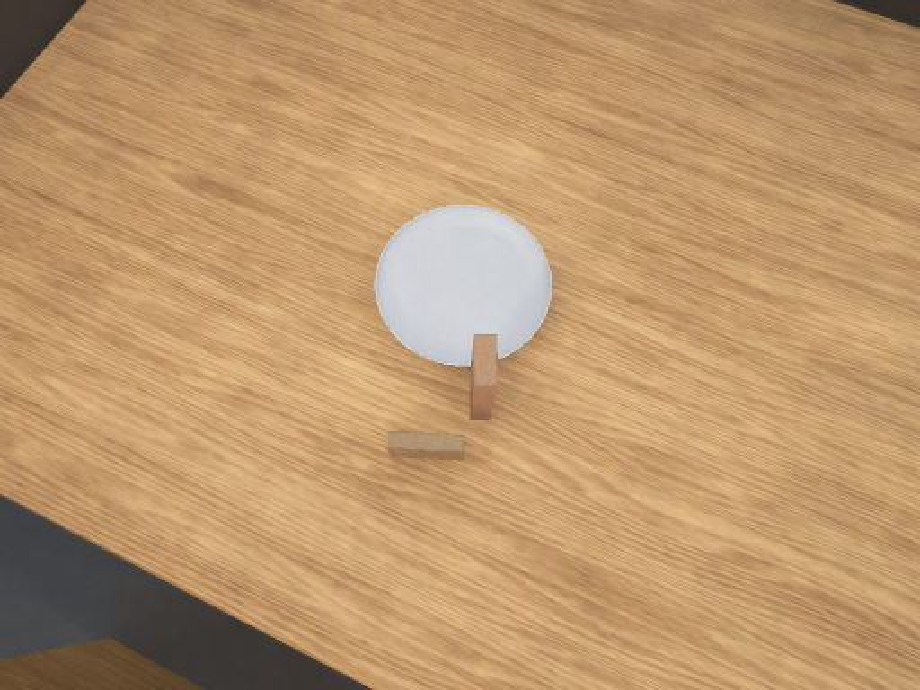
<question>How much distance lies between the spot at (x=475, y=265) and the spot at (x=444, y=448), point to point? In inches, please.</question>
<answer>about 6.4 inches</answer>
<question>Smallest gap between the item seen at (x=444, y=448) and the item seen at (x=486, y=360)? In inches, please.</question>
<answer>about 0.8 inches</answer>
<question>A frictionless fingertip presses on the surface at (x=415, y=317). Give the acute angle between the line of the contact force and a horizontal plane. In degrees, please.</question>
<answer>about 90°</answer>
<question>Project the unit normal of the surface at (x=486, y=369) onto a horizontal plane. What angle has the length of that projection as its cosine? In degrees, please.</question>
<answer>about 90°</answer>
